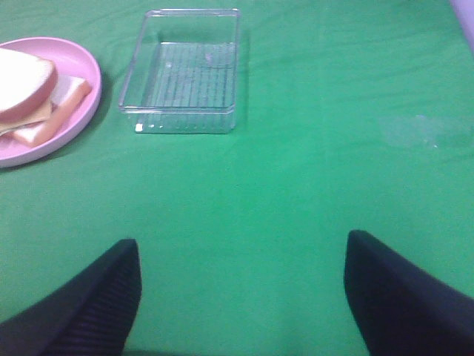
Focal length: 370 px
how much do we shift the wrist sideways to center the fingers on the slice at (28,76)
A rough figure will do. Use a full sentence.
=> Measured sideways from the fingers, the position of the slice at (28,76) is 24 cm to the left.
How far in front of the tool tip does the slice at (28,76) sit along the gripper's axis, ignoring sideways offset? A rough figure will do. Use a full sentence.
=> Projected onto the approach axis, the distance from the fingertips to the slice at (28,76) comes to 36 cm.
